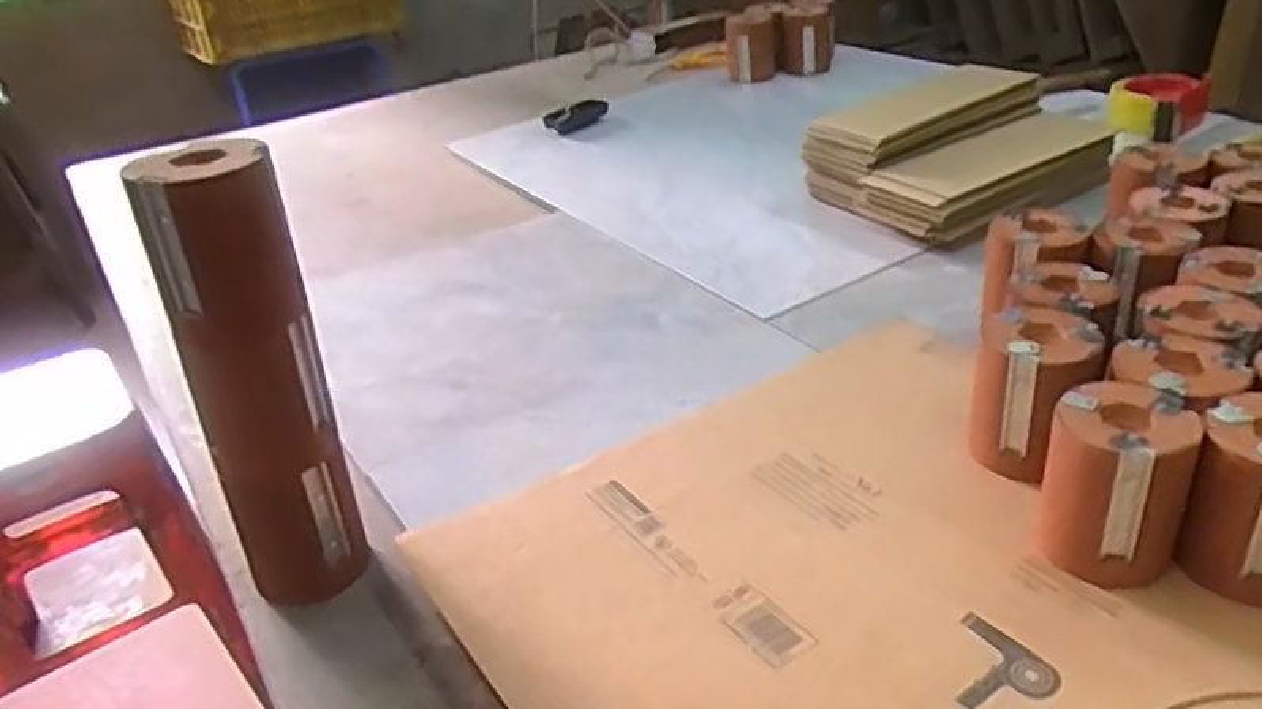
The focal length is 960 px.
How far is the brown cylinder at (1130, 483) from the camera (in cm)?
59.4
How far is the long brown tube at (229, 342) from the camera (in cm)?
60.0
